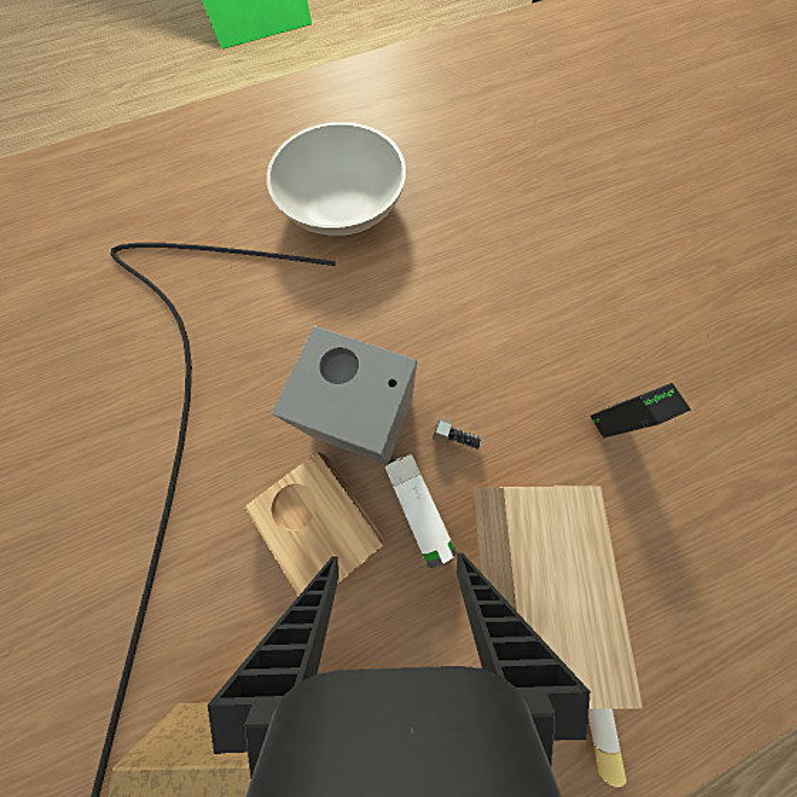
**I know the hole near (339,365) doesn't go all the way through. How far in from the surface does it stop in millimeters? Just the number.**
9

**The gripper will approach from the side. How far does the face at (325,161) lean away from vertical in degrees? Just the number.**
52

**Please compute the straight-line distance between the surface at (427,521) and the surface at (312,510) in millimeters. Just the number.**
76

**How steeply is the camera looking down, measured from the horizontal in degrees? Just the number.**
74

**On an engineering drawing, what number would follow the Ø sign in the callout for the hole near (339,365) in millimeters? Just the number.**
21

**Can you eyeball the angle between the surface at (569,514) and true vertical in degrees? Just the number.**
90

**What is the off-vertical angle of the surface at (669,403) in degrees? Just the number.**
90

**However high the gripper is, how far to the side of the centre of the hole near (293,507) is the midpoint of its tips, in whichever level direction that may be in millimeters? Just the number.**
73

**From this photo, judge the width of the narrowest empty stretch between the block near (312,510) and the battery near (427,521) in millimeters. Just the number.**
19

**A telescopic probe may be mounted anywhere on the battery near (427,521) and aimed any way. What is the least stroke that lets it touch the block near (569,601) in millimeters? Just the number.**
17

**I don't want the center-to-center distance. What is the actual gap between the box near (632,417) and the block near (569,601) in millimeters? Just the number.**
61

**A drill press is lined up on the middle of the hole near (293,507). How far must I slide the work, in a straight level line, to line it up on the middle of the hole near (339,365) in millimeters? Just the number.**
83

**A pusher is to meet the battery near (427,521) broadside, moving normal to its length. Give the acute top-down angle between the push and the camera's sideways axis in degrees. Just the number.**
23

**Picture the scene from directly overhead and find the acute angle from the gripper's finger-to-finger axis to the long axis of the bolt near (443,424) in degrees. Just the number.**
21

